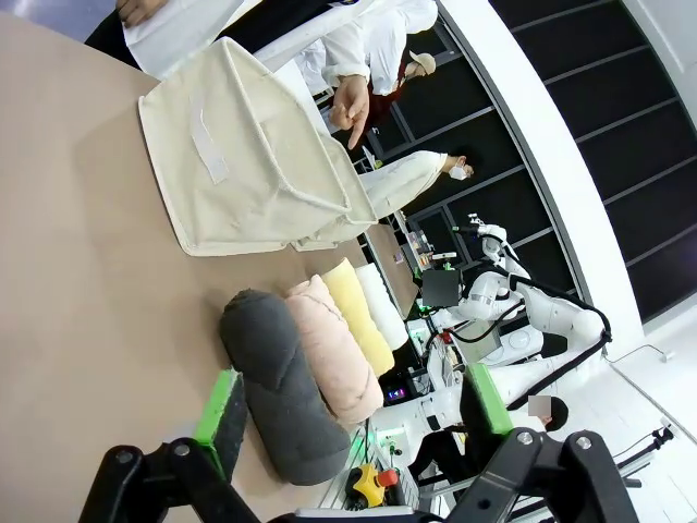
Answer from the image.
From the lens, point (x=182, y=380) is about 0.31 m away.
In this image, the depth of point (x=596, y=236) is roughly 3.71 m.
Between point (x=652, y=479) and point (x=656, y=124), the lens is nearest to point (x=652, y=479).
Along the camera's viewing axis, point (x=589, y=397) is 3.32 m out.
